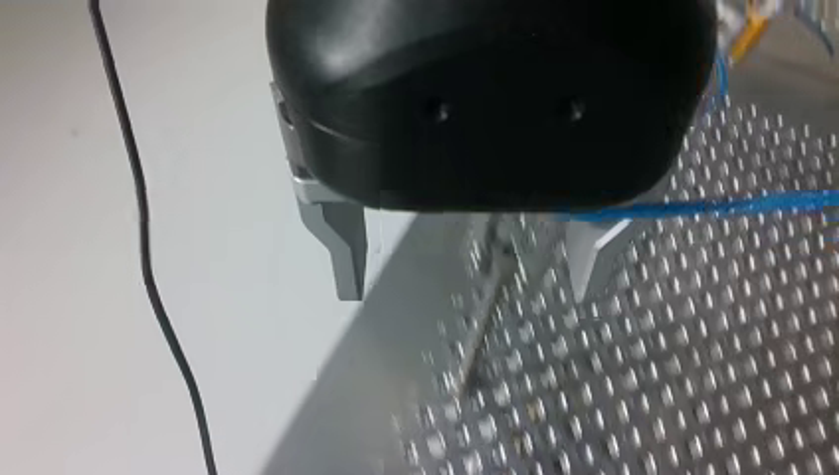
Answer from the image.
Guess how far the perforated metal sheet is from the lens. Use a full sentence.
From where the picture was taken, the perforated metal sheet is about 347 mm away.
